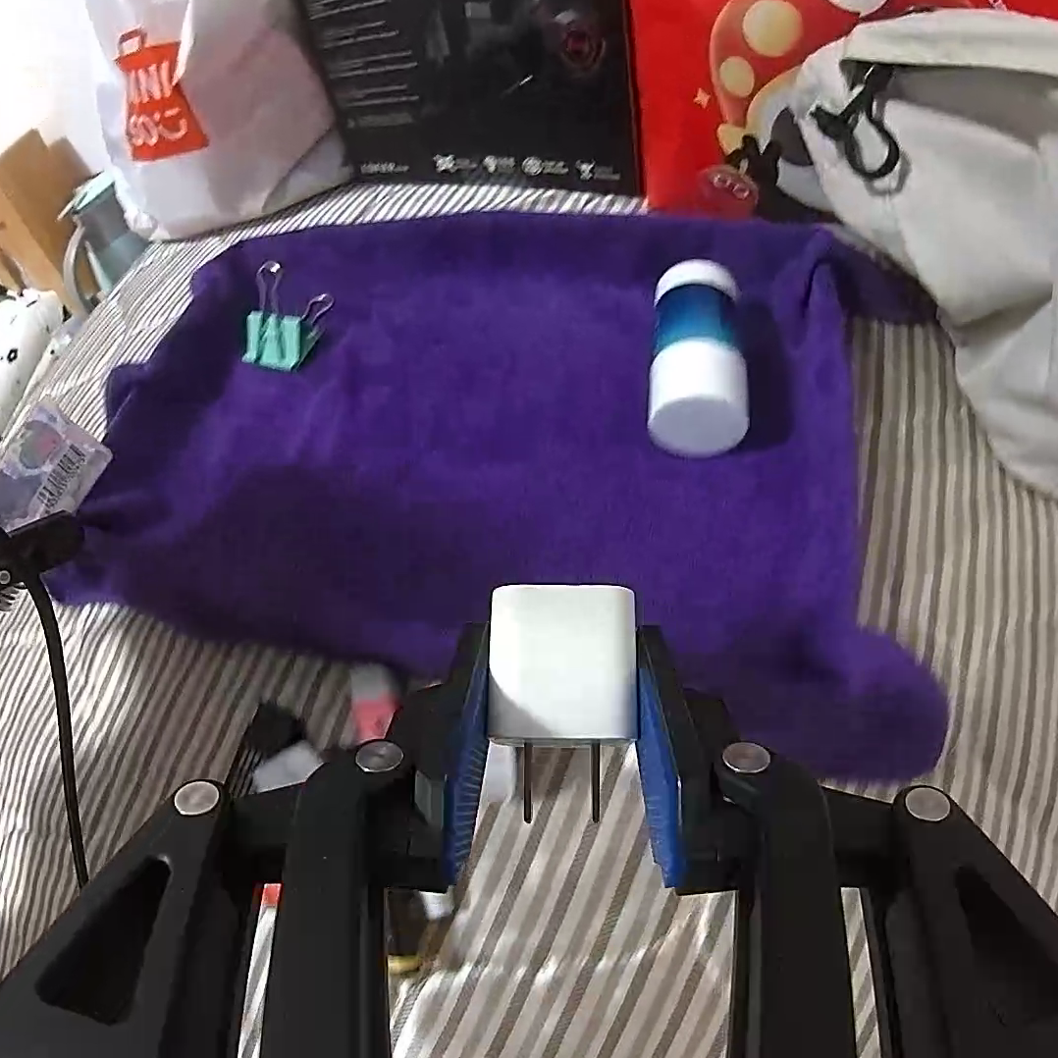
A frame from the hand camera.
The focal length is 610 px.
Suppose the picture is drawn on a screen starting at its bottom row. Which shows up first, the teal binder clip or the white plug adapter? the white plug adapter
Suppose a fan blew on the teal binder clip from the side that faces away from the centre of the picture. Which way would it get pushed, left or right? right
If the photo were flipped upside down, which of the white plug adapter or the blue-and-white bottle @ 696,373 would end up nearer the top edge? the white plug adapter
Would the NumPy slice img[:, img.shape[1] // 2:] include the teal binder clip? no
With two side-by-side cameras at this spot, which would have the bigger pixel offset between views: the teal binder clip or the white plug adapter? the white plug adapter
